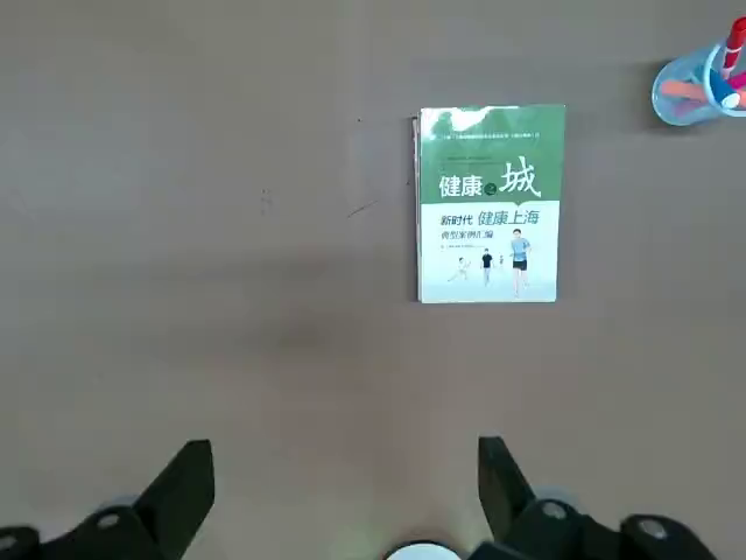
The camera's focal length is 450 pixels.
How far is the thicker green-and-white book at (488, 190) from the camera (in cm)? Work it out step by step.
Real size ≈ 24.2 cm
Endpoints: (488, 106), (490, 303)
Size in the image = √((490 - 488)² + (303 - 106)²) = 197 px
Depth = focal length · real size / size in the image = 450 · 24.2 / 197 = 55.3 cm
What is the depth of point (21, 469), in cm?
69.4
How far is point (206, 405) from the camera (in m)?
0.667
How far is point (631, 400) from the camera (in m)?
0.652
